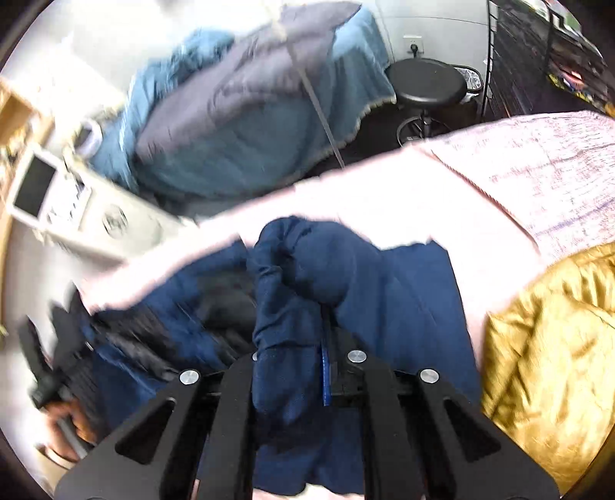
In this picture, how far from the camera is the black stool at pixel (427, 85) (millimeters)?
Its depth is about 553 mm.
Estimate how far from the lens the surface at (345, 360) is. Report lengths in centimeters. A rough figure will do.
8 cm.
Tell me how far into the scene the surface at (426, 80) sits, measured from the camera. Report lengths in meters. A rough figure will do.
The depth is 0.56 m.
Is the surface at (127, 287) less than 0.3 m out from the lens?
No
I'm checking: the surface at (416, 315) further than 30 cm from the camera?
No
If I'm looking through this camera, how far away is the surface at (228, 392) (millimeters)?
64 mm from the camera.
